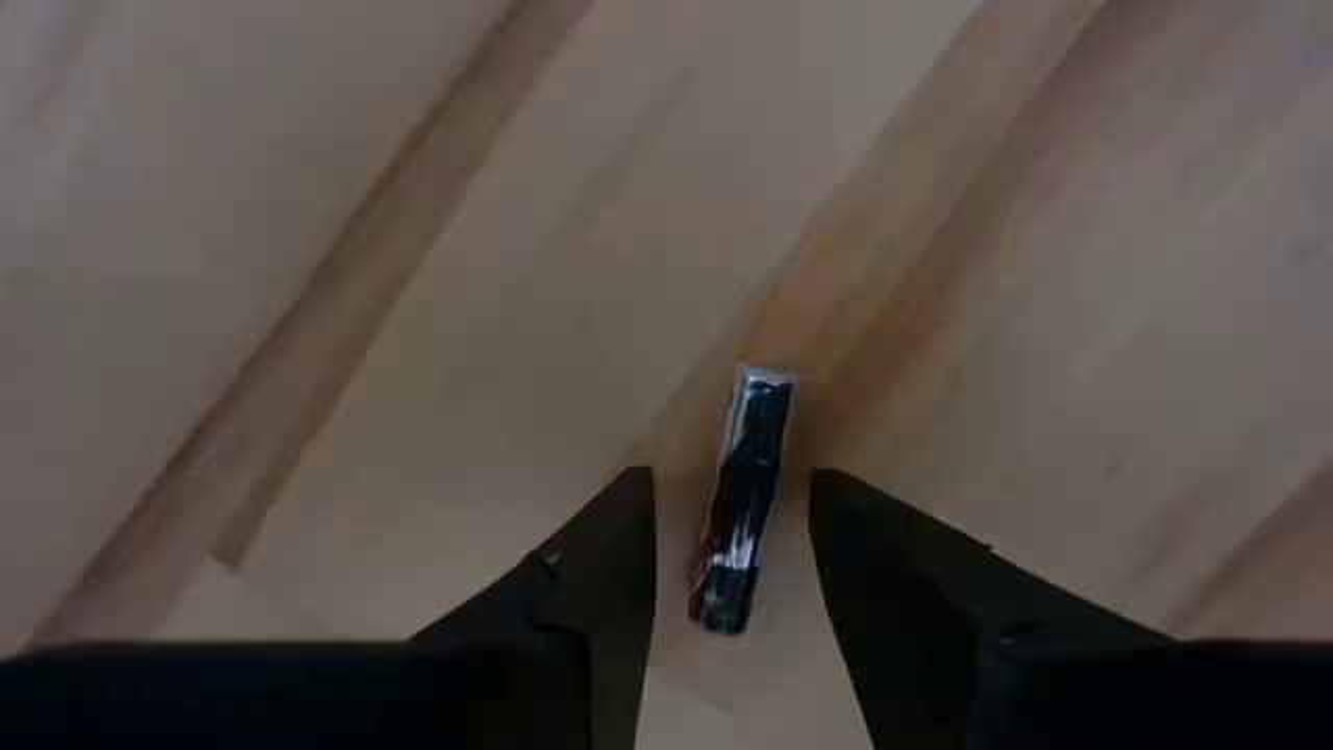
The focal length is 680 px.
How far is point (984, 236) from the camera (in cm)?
10.3
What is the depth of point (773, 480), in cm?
10.8
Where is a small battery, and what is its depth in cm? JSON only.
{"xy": [742, 501], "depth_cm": 10.8}
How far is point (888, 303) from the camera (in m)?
0.105
